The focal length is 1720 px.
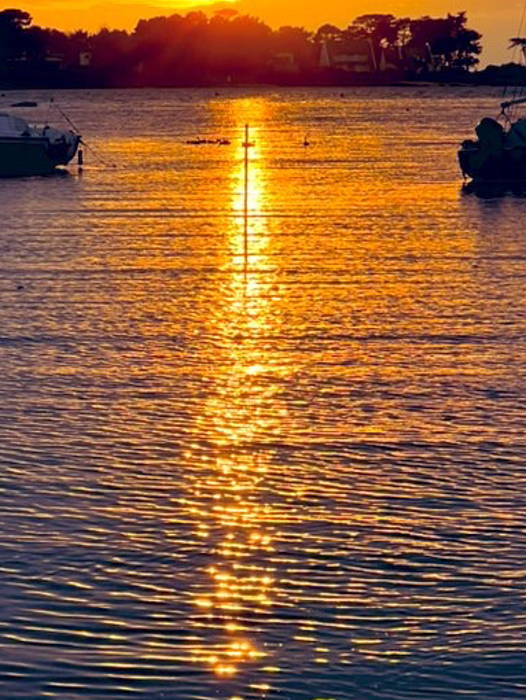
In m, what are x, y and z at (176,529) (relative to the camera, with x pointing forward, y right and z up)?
(14.80, -0.74, -1.54)

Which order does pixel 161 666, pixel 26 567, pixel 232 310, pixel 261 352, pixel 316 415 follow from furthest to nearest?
pixel 232 310 → pixel 261 352 → pixel 316 415 → pixel 26 567 → pixel 161 666

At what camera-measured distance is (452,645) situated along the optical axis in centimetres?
1148

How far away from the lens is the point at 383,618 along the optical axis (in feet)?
39.8

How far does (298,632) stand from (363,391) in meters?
10.4

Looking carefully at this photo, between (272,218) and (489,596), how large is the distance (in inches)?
1912

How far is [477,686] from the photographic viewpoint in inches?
422

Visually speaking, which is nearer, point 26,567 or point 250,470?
point 26,567

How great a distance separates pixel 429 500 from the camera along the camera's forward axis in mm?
15765

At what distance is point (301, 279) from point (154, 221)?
2068cm

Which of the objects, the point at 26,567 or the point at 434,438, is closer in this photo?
the point at 26,567

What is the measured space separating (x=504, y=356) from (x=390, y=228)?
29.4 meters

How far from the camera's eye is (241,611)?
12355 mm

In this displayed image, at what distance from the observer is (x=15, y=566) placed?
13.5m

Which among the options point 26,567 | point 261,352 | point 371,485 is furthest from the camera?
point 261,352

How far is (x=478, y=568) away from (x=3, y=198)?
56.9 m

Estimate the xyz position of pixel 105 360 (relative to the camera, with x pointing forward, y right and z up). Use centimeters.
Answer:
(2515, -230, -15)

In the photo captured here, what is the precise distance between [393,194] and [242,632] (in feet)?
209

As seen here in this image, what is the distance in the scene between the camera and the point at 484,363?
2465cm

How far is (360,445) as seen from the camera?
1851cm

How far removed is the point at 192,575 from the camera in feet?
43.6

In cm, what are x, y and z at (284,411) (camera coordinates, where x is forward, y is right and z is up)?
(2088, 27, -74)

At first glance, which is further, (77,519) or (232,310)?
(232,310)
